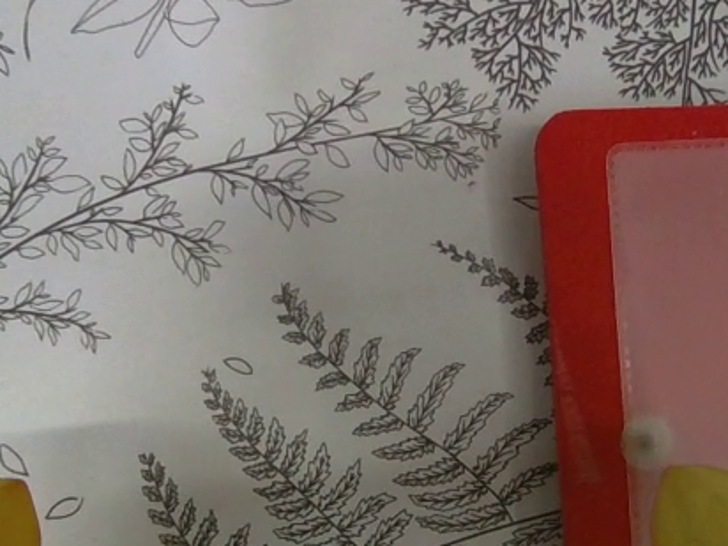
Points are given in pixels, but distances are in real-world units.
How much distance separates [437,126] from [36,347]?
8.1 cm

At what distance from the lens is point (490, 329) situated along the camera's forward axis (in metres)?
0.122

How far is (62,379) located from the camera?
0.389 feet

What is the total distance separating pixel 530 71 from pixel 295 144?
44 mm

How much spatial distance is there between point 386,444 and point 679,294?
2.20 inches

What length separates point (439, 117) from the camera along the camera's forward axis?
0.123m

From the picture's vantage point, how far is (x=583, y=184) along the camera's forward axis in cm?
11.3

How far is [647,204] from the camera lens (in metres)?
0.117

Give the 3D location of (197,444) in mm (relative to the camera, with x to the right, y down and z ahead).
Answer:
(-29, 30, 119)

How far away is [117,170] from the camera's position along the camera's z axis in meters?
0.120

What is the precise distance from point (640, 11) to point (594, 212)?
0.136ft

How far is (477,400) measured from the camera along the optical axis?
0.121m

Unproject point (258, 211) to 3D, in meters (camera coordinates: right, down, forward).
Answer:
(-0.019, -0.011, 0.121)

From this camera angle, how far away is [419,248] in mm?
122

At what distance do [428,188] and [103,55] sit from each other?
0.063 meters

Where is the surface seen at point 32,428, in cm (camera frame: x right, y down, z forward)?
(-5.8, 2.7, 11.8)

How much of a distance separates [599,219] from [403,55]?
0.045m

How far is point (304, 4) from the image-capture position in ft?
0.403
